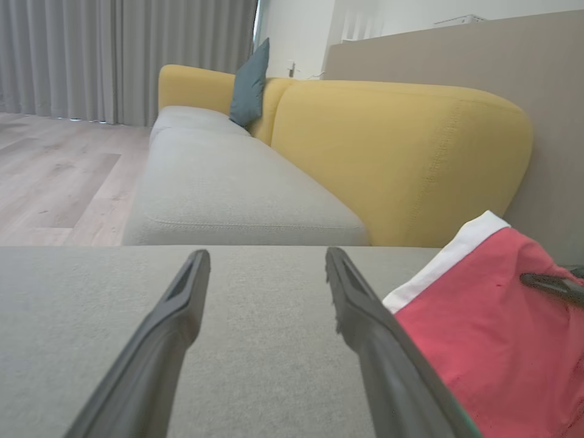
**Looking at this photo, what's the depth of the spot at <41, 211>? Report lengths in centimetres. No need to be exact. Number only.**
113

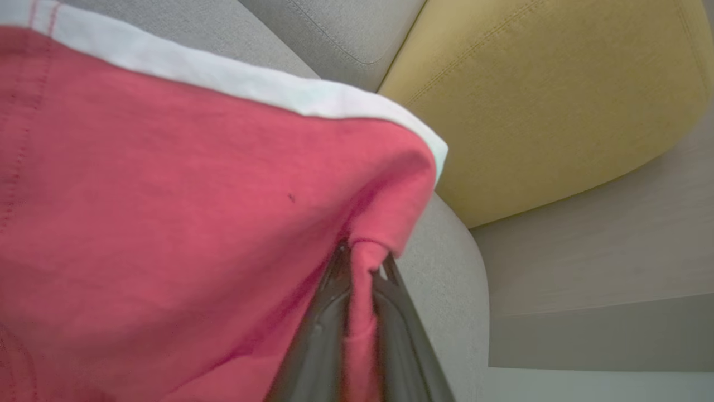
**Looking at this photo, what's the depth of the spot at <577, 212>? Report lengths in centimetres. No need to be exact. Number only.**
42

